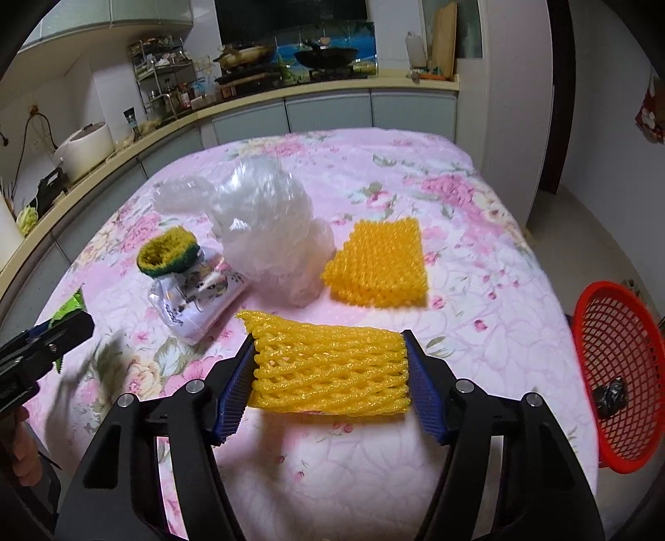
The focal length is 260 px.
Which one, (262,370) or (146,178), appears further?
(146,178)

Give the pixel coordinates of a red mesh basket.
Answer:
[619,387]

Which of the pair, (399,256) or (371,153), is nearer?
(399,256)

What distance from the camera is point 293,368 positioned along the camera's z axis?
95 mm

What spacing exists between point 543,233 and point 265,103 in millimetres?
1696

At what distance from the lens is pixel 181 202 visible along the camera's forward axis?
0.122 m

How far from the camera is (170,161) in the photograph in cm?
80.2

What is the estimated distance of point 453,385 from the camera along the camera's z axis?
7.2 cm

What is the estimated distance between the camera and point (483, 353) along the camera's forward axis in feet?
0.399

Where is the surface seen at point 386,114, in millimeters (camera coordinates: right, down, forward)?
(237, -666, 906)

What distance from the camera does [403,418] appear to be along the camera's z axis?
4.25 inches

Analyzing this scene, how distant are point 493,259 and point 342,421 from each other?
159 mm

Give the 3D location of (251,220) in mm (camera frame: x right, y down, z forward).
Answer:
(-41, -28, 128)

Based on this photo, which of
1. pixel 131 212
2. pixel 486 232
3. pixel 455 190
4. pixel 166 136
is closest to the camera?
pixel 486 232

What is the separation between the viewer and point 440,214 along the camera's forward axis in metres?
0.214

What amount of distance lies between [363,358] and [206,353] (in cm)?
11.0

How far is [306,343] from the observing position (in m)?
0.103

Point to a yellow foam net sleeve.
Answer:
(330,375)

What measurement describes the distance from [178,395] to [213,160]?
48.0 cm
